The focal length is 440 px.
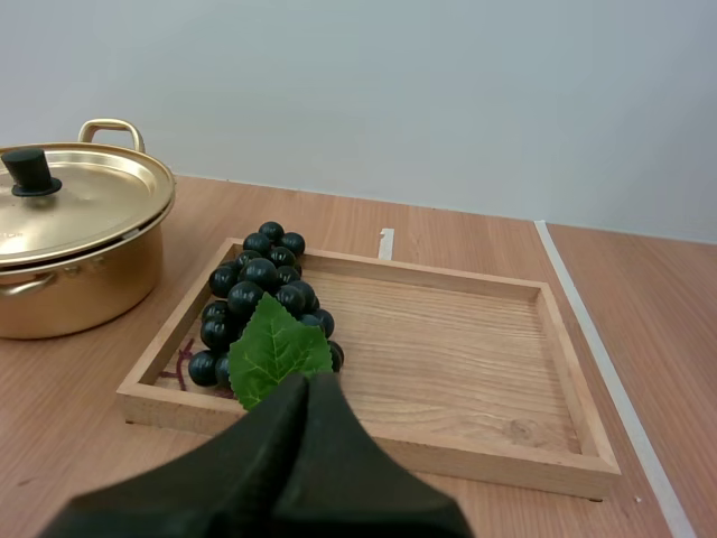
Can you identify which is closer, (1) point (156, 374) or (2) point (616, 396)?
(1) point (156, 374)

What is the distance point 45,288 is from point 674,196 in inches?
21.84

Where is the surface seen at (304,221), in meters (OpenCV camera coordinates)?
(-0.057, -0.052, 0.437)

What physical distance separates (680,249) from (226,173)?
50.0 centimetres

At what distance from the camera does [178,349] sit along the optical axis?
275 millimetres

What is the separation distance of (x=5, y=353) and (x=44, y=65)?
1.090 feet

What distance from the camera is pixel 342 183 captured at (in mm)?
482

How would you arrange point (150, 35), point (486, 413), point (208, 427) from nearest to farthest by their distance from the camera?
point (208, 427)
point (486, 413)
point (150, 35)

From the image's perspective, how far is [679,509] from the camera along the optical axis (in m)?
0.228

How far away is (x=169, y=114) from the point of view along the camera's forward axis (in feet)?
1.508

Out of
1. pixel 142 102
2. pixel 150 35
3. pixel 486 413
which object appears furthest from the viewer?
pixel 142 102

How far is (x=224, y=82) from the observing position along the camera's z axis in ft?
1.421

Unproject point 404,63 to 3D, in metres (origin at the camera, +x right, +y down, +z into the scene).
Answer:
(0.041, -0.196, 0.403)

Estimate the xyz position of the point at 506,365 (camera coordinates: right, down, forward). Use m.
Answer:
(0.097, 0.062, 0.289)

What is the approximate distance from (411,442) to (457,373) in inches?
2.87

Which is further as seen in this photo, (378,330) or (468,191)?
(468,191)

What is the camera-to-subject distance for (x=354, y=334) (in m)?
0.301

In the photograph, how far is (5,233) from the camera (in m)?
0.250

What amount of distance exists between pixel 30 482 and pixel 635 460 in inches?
12.72

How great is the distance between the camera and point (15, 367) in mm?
265

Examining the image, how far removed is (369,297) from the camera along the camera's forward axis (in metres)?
0.334

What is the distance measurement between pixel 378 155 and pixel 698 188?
0.331 m

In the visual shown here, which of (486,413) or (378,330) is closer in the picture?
(486,413)
